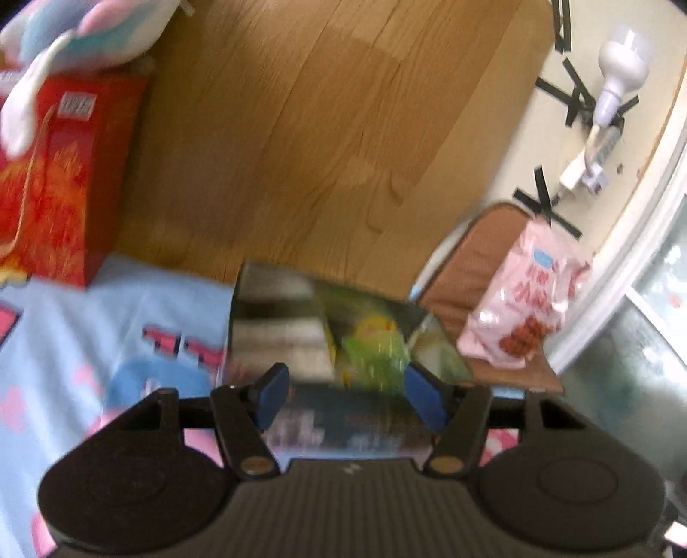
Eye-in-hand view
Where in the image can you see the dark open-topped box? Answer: 326,344
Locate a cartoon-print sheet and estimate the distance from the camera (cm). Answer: 107,326, 21.5 cm
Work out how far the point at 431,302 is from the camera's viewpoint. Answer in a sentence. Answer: The point at 431,302 sits 49.1 cm from the camera.
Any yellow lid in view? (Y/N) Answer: N.
